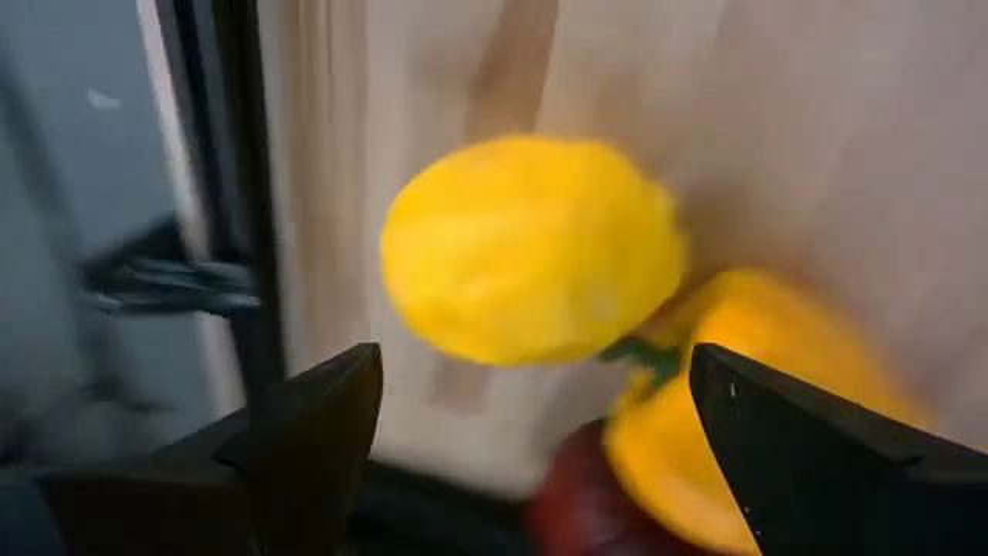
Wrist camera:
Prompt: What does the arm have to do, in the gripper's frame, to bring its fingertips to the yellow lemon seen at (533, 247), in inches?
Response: Left 0.1 in, up 1.0 in and forward 0.4 in

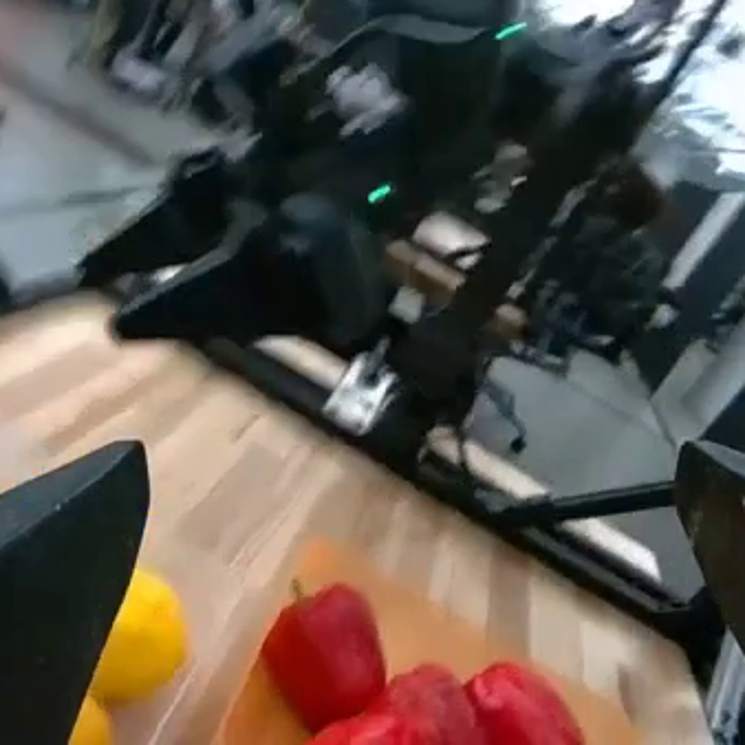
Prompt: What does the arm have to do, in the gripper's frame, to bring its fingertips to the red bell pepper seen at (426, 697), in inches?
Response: Right 1.1 in, down 9.9 in and forward 8.0 in

